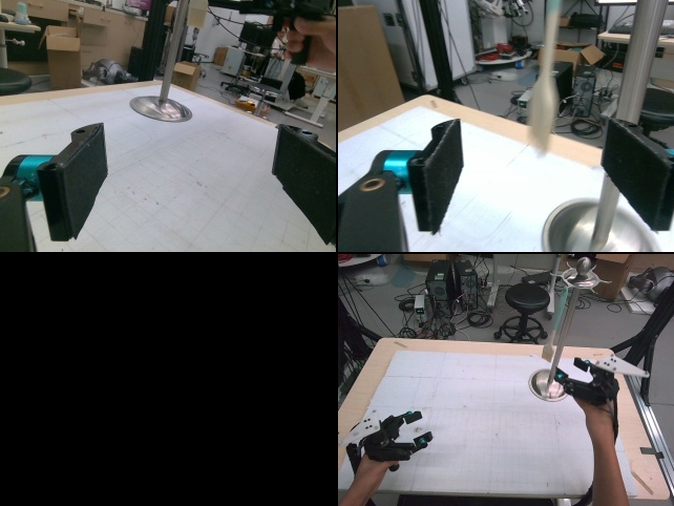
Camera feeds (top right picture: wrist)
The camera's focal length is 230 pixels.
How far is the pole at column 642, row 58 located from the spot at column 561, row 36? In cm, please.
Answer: Approximately 341.0cm.
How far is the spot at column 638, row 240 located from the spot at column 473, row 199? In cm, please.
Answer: Approximately 24.4cm.
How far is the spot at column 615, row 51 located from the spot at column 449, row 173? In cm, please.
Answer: Approximately 301.6cm.
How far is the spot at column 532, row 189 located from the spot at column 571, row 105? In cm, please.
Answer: Approximately 156.2cm.
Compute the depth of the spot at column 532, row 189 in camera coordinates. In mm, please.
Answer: Approximately 387mm.
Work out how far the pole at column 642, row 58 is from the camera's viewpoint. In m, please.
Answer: Approximately 0.168m.
